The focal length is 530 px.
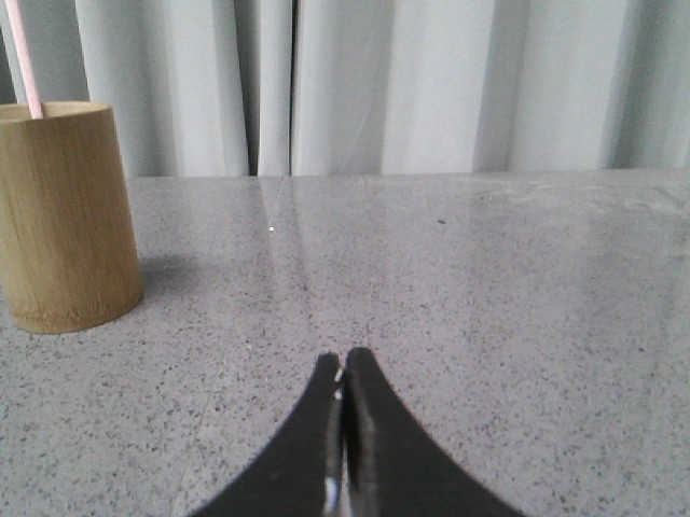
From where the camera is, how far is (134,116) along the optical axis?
66.8 centimetres

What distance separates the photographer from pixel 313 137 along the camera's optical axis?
2.174 ft

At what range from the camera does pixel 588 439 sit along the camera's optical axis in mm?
236

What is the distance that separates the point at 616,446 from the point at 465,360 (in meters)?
0.083

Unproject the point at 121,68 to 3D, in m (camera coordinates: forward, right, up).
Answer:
(0.641, -0.264, 0.213)

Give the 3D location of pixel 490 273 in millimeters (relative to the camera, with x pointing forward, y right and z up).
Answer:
(399, 111, -20)

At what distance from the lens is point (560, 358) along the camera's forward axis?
0.966 ft

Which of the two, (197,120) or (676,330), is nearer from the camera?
(676,330)

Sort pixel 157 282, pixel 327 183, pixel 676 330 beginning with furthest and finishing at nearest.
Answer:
1. pixel 327 183
2. pixel 157 282
3. pixel 676 330

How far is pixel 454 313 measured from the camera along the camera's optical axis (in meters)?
0.341

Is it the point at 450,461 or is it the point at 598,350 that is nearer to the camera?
the point at 450,461

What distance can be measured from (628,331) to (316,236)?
10.04 inches

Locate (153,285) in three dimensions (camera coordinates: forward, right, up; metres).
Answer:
(0.383, -0.135, -0.029)

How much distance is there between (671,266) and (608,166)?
32.3cm

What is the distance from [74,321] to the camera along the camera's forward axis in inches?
12.68

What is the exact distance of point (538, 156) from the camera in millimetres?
704

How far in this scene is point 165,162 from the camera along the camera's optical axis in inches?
27.81

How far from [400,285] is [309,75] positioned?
1.153 ft

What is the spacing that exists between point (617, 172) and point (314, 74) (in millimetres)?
398

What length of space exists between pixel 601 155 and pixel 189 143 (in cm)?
52.4

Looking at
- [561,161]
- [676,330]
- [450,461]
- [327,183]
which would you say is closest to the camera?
[450,461]

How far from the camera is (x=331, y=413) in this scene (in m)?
0.086

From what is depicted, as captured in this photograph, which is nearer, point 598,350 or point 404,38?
point 598,350
